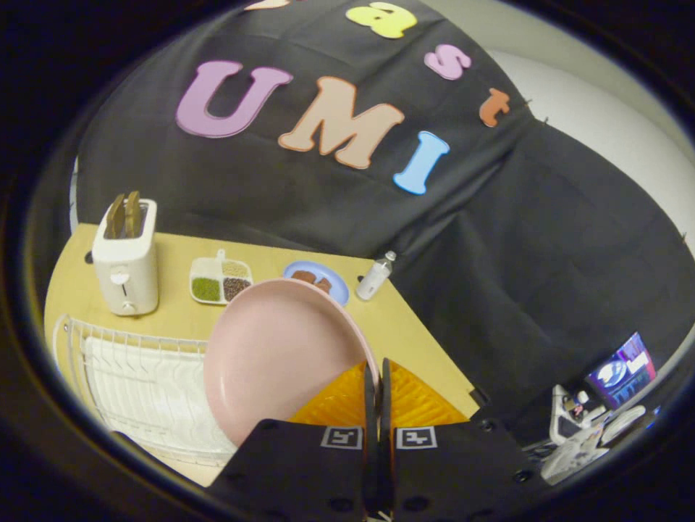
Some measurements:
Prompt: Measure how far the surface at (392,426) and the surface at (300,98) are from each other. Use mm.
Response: The surface at (300,98) lies at a distance from the surface at (392,426) of about 841 mm.

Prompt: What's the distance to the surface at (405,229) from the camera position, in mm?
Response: In this image, the depth of the surface at (405,229) is roughly 1124 mm.

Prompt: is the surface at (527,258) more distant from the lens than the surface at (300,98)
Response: Yep.

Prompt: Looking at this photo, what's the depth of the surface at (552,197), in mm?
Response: From the viewpoint of this photo, the surface at (552,197) is 810 mm away.

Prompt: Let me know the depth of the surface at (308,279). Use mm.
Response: The depth of the surface at (308,279) is 720 mm.

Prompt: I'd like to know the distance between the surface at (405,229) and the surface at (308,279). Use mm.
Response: As the crow flies, the surface at (405,229) to the surface at (308,279) is 616 mm.

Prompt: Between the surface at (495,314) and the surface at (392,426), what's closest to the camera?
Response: For the surface at (495,314) versus the surface at (392,426), closer to the camera is the surface at (392,426).

